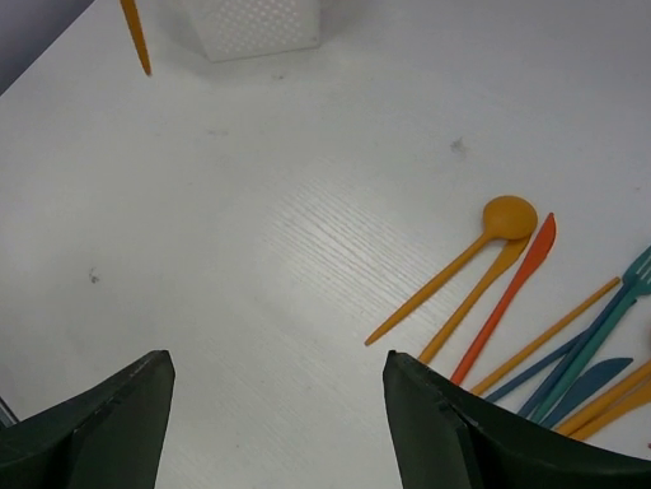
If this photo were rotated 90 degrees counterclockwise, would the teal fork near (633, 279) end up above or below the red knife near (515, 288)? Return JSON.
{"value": "above"}
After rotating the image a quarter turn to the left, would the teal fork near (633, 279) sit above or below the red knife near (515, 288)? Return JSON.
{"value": "above"}
